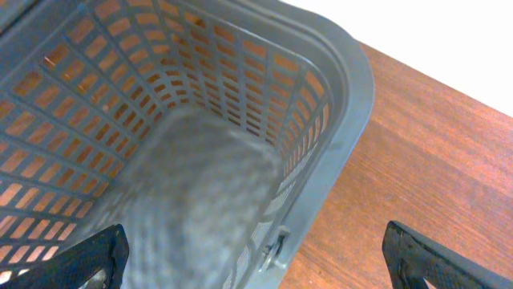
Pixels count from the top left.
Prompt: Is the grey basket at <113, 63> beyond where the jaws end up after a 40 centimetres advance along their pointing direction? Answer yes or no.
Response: no

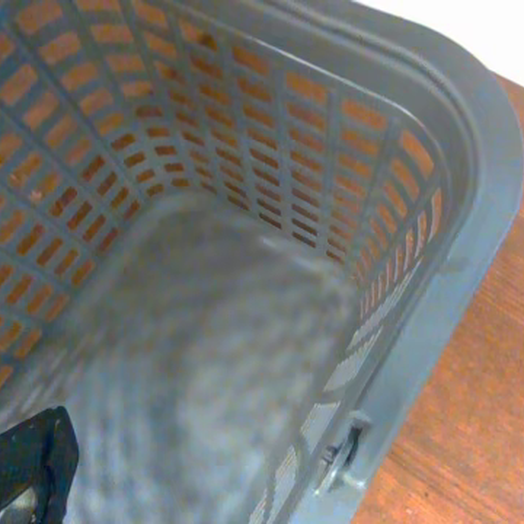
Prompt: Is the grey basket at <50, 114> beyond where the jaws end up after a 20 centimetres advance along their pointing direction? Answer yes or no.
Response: yes

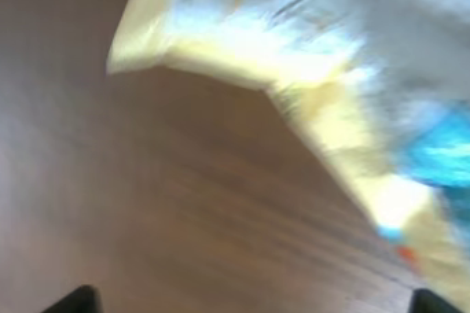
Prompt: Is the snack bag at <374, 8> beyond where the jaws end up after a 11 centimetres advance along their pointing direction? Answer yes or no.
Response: yes

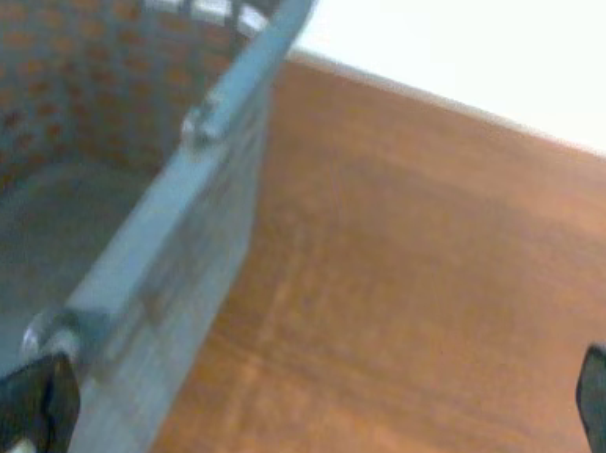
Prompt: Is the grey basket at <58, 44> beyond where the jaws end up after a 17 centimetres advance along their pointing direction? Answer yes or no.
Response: yes

